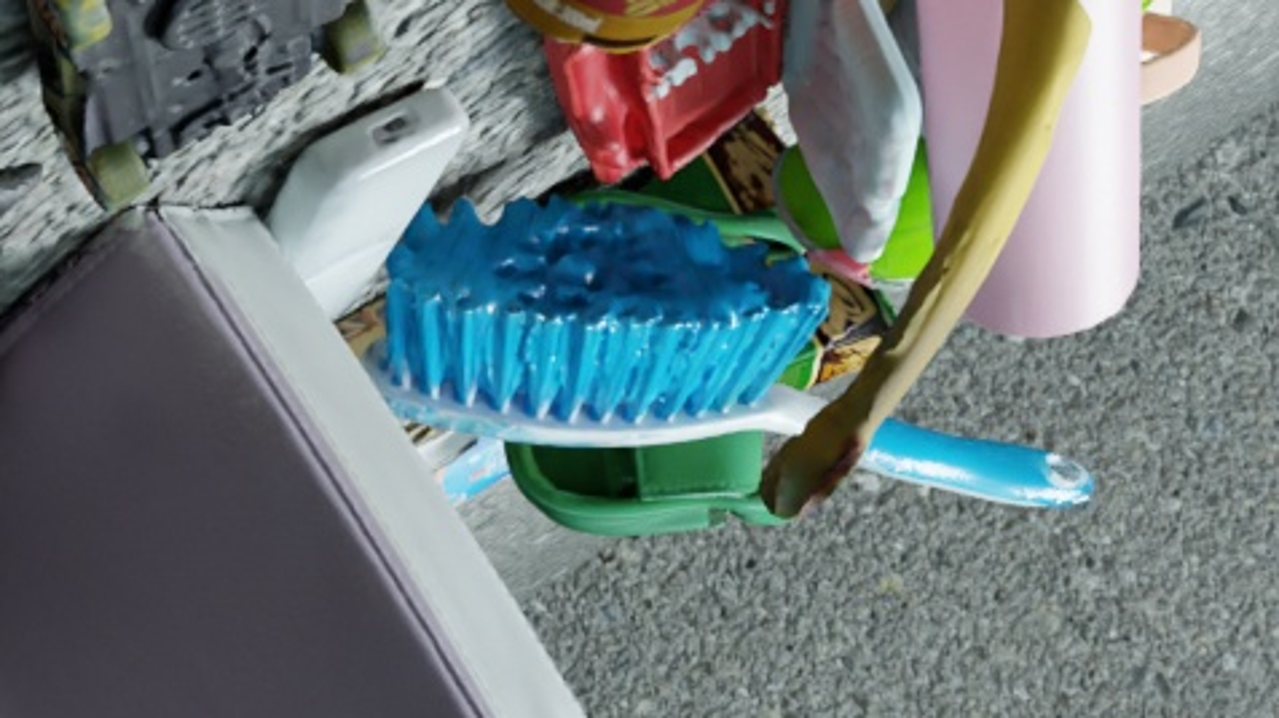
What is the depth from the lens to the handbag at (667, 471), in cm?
94.8
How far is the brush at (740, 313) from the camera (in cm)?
87.7
